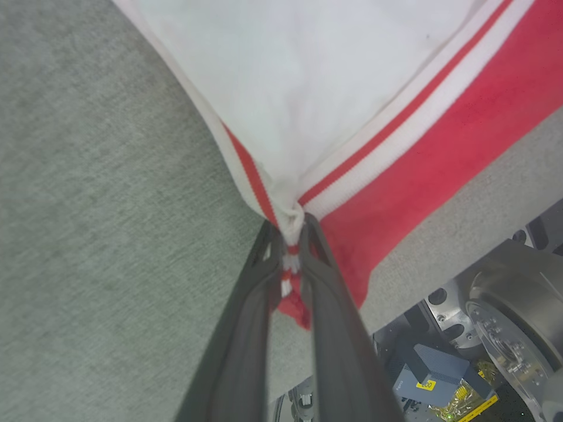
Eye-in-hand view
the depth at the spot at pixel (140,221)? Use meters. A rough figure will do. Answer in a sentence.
The camera is separated from the spot at pixel (140,221) by 0.11 meters.

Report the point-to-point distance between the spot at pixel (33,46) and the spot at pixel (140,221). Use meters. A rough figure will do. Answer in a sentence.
The spot at pixel (140,221) lies at a distance from the spot at pixel (33,46) of about 0.06 meters.

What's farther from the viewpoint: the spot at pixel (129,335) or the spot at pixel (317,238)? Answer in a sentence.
Comparing how far the spot at pixel (129,335) and the spot at pixel (317,238) are from the camera, the farther is the spot at pixel (129,335).

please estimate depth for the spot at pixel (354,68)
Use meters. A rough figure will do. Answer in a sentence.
Along the camera's viewing axis, the spot at pixel (354,68) is 0.10 meters out.

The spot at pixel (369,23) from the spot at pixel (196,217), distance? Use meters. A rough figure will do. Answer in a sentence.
As the crow flies, the spot at pixel (369,23) to the spot at pixel (196,217) is 0.09 meters.

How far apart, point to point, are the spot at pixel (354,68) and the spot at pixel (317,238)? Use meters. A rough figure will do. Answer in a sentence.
The estimated distance from the spot at pixel (317,238) to the spot at pixel (354,68) is 0.06 meters.

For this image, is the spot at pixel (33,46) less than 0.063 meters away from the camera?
No

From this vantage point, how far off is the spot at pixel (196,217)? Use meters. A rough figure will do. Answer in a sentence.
Along the camera's viewing axis, the spot at pixel (196,217) is 0.11 meters out.

